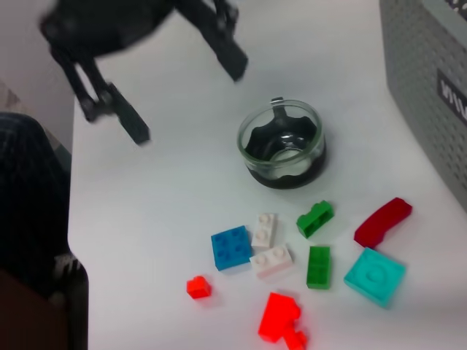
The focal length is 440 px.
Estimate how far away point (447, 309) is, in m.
0.300
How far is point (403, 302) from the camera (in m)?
0.311
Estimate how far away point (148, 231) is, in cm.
42.3
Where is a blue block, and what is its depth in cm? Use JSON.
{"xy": [375, 276], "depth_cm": 31.8}
